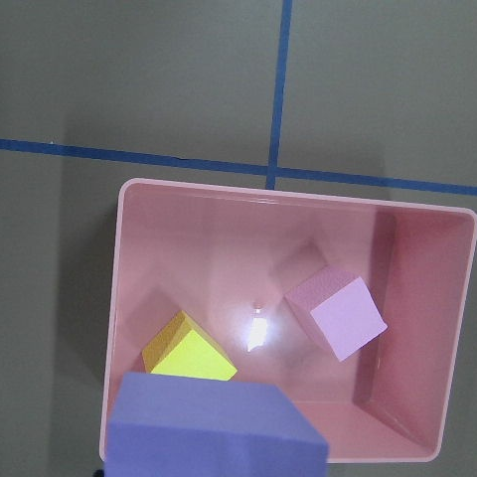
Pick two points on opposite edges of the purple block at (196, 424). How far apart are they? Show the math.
Real span ≈ 5.7 cm
Endpoints: (108, 424), (310, 424)
Apparent span = 310 - 108 = 202 px
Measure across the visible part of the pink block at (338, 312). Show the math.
Real span ≈ 8.5 cm
Endpoints: (313, 276), (362, 346)
Apparent span = √((362 - 313)² + (346 - 276)²) = 85 px
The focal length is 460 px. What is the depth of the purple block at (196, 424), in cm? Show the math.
Distance from the camera = focal length × real span / apparent span = 460 × 5.7 / 202 = 13.0 cm
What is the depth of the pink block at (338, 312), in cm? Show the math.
Distance from the camera = focal length × real span / apparent span = 460 × 8.5 / 85 = 46.0 cm
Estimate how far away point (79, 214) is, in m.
0.46
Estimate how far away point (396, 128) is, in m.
0.50
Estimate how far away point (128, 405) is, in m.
0.14
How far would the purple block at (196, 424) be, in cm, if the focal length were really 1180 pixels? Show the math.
Distance from the camera = focal length × real span / apparent span = 1180 × 5.7 / 202 = 33.3 cm
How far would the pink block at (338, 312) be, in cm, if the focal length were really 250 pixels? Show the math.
Distance from the camera = focal length × real span / apparent span = 250 × 8.5 / 85 = 25.0 cm
